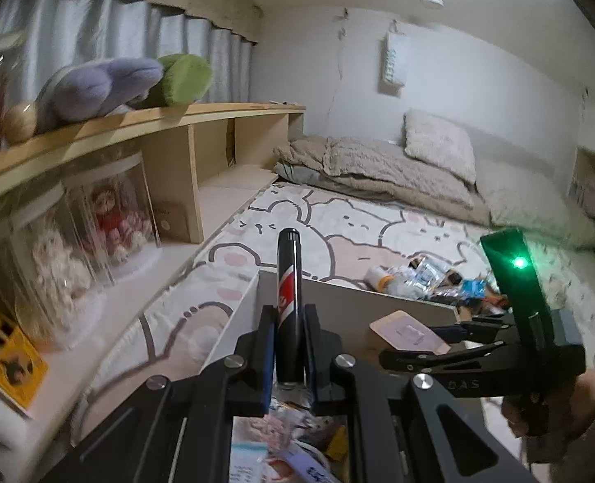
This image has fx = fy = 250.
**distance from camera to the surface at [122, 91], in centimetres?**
18.8 centimetres

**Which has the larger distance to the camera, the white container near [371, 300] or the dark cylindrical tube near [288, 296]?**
The white container

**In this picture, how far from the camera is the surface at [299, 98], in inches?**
48.2 inches

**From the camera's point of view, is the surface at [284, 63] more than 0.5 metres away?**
Yep

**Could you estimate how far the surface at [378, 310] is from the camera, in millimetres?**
295 millimetres

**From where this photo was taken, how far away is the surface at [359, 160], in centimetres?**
91.5 centimetres

